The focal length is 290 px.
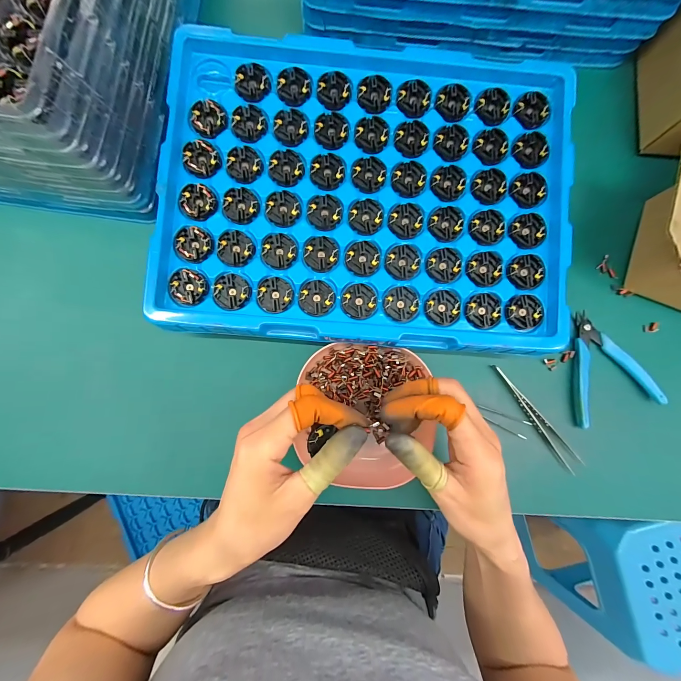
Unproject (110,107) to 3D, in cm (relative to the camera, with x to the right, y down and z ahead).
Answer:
(-18.2, -18.4, 23.0)

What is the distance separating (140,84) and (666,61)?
1.714ft

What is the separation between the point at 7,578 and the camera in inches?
32.57

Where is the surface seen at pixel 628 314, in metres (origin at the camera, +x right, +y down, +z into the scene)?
(0.311, -0.028, 0.314)

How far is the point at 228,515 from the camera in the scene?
178 mm

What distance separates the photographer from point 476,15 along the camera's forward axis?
29.6 cm

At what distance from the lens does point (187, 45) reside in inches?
10.29

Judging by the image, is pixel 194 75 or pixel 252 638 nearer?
pixel 252 638

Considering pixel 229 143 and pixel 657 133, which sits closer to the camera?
pixel 229 143

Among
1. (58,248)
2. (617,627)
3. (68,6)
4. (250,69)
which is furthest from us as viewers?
(617,627)

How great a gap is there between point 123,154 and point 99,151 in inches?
0.99

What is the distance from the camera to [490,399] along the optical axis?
0.300 m

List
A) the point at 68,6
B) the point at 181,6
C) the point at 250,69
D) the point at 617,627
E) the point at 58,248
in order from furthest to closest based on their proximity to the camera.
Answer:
the point at 617,627 → the point at 58,248 → the point at 181,6 → the point at 250,69 → the point at 68,6

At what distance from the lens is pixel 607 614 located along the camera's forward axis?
606 mm

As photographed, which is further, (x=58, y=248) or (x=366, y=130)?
(x=58, y=248)

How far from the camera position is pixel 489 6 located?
0.287 meters

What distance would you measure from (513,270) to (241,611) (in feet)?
1.203

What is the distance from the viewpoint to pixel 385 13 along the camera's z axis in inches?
11.70

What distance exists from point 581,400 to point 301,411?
0.293m

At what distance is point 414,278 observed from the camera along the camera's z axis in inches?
10.51

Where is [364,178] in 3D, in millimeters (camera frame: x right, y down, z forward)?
(22, -150, 270)

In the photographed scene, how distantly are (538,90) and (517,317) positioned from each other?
217 mm

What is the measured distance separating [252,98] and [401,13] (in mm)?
182
